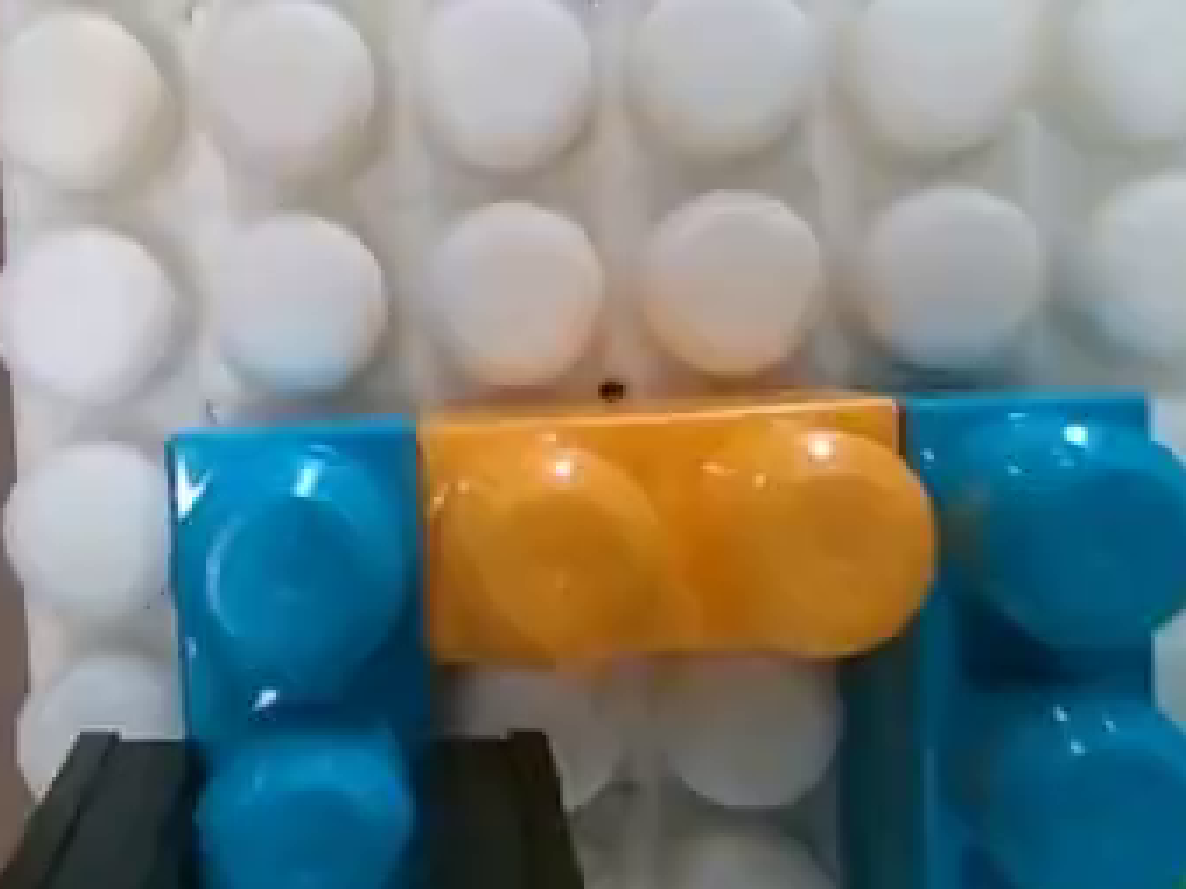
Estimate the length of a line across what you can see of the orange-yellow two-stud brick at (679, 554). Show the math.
True size ~ 3.0 cm
Edges: (674, 410), (683, 651)
Apparent size = sqrt((683 - 674)**2 + (651 - 410)**2) = 241 px
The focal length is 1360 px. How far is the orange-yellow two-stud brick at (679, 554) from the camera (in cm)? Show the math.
Distance = focal length * true size / apparent size = 1360 * 3.0 / 241 = 16.9 cm
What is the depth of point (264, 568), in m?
0.13
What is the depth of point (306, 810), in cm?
12.9
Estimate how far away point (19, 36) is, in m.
0.20
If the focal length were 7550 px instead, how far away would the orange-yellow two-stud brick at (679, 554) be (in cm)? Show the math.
Distance = focal length * true size / apparent size = 7550 * 3.0 / 241 = 94.0 cm
